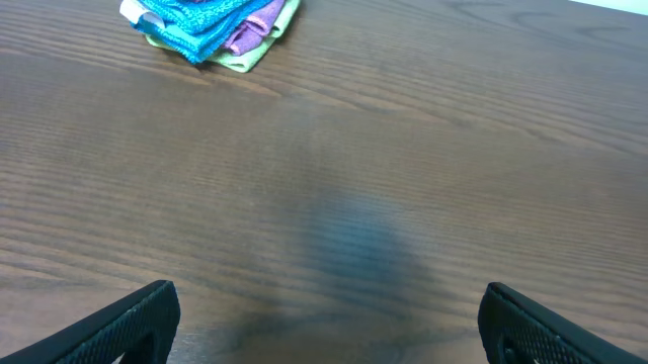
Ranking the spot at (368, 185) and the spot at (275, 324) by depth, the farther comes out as the spot at (368, 185).
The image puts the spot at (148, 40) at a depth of 0.306 m.
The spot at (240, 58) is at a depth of 0.296 m.
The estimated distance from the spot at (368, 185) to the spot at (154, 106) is 0.183 m.
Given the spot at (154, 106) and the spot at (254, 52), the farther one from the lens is the spot at (254, 52).
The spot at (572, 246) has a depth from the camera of 0.249 m.
